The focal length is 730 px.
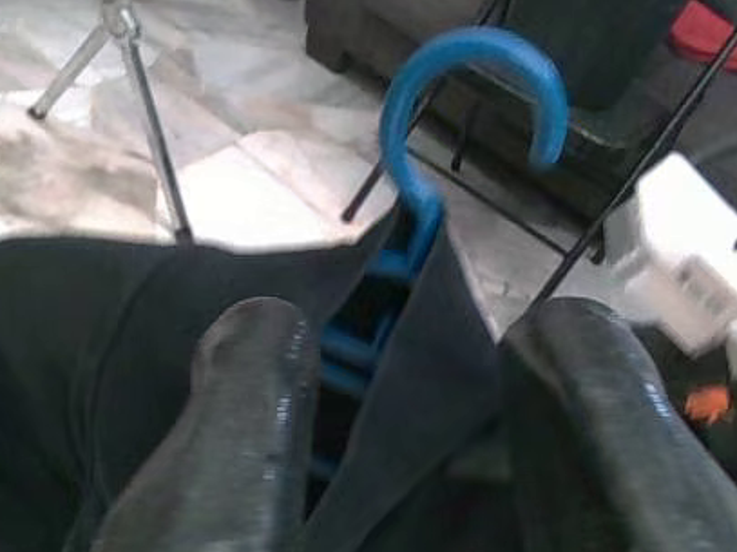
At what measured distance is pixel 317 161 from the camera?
1516mm

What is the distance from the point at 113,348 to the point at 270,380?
17.3cm

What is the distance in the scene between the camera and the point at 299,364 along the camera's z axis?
0.270 ft

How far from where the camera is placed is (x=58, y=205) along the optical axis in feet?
3.852

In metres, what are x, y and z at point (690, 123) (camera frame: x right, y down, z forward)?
(0.605, -0.285, 1.390)

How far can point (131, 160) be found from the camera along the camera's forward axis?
1.324 metres

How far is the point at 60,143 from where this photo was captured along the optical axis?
1298 mm

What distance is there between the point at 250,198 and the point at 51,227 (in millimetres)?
362

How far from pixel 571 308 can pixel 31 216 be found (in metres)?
1.183

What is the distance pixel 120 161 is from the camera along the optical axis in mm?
1308

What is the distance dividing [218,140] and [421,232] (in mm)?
1371

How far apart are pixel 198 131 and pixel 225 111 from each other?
0.368 feet

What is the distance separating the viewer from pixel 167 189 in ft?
3.852

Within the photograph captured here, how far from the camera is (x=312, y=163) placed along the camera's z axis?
150.2 centimetres

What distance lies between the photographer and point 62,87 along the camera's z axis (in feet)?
4.109

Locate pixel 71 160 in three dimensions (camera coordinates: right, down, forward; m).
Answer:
(-0.524, -0.203, 1.270)

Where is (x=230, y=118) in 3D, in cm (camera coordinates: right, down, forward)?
(-29.2, -33.1, 154.1)

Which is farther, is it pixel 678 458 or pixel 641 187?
pixel 641 187

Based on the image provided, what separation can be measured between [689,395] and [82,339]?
20.0 cm
